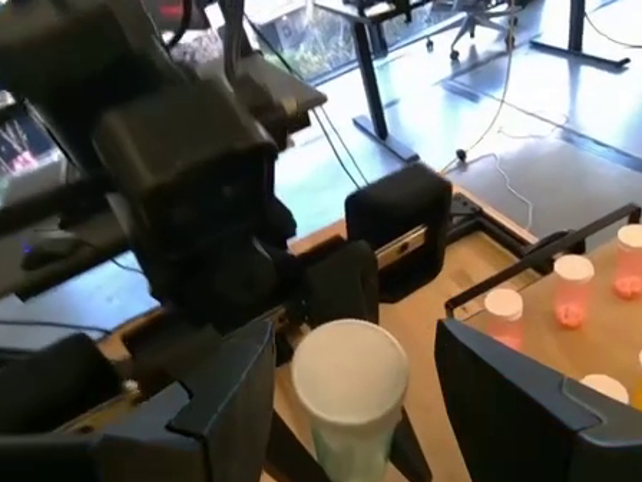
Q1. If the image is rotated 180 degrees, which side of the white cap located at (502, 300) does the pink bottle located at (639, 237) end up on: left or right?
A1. left

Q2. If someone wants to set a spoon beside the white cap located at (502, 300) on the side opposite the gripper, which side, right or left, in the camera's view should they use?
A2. right

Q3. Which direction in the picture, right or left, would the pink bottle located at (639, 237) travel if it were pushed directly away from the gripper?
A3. right

